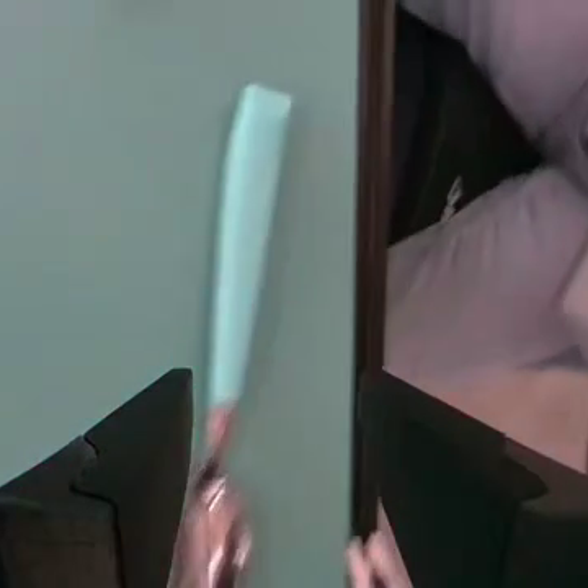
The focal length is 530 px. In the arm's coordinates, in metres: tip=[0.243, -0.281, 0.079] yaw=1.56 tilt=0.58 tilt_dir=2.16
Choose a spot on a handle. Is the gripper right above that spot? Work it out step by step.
Handle: pixel (242, 245)
Spot straight below the gripper: (141, 344)
Gap right in the picture ~ 0.034 m
Gap up in the picture ~ 0.035 m
Picture right, in the arm's axes = (cos(yaw), sin(yaw)) = (cos(1.56), sin(1.56)) = (0.011, 1.000)
Picture up, in the arm's axes = (-sin(yaw), cos(yaw)) = (-1.000, 0.011)
Move = gap right * picture right + gap up * picture up = 0.034 * (0.011, 1.000) + 0.035 * (-1.000, 0.011) = (-0.035, 0.034) m
Target = tip + move = (0.243, -0.281) + (-0.035, 0.034) = (0.208, -0.247) m
Length of the move = sqrt((-0.035)**2 + 0.034**2) = 0.049 m
Lined up (within 0.02 m)? 0.049 >= 0.02, so no
